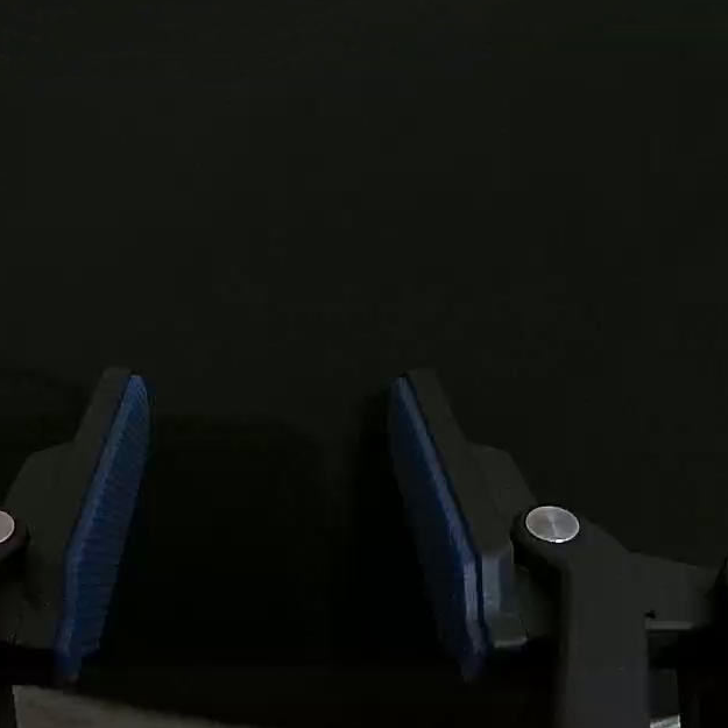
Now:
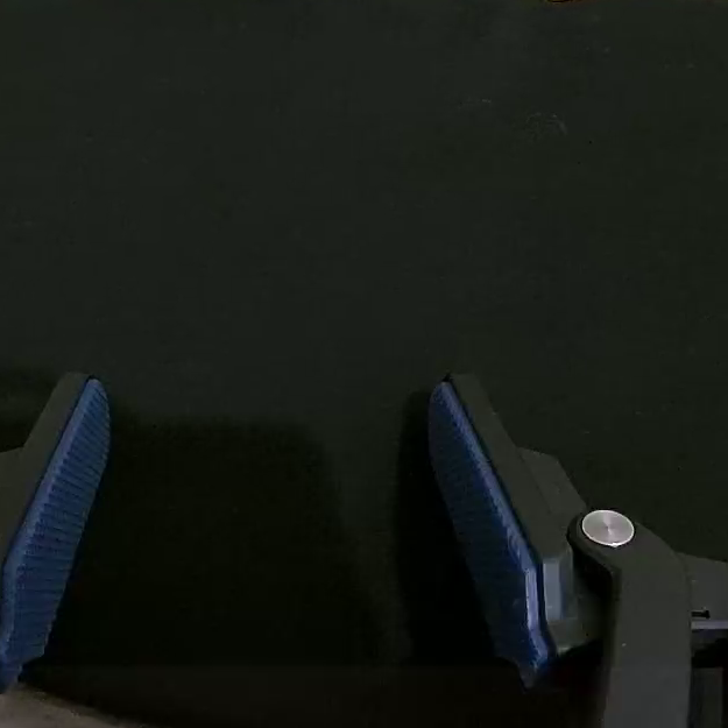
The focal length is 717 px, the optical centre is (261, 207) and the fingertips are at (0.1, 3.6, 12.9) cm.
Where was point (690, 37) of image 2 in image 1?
[591, 15]
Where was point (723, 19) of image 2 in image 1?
out of view
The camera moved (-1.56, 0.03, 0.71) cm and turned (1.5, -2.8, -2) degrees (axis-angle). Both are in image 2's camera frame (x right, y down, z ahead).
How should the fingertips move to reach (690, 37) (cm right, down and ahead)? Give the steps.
Same point in image 1: (591, 15)
Lens distortion: too large to triangulate
Depth: about 17.3 cm
Right of the camera: about 12.2 cm
Down from the camera: about -4.8 cm
Offset = (right, down, depth) - fingertips = (12.2, -4.8, 17.3) - (0.1, 3.6, 12.9) = (12.1, -8.4, 4.4) cm
If I closed now, would that point be between the fingertips? no
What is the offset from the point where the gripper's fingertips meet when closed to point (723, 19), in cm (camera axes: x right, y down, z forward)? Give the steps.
Same point in image 1: out of view, so can't triangulate
Depth: about 17.4 cm
Right of the camera: about 13.6 cm
Down from the camera: about -5.5 cm
Offset = (right, down, depth) - fingertips = (13.6, -5.5, 17.4) - (0.1, 3.6, 12.9) = (13.5, -9.1, 4.5) cm
If I closed now, would that point be between the fingertips? no
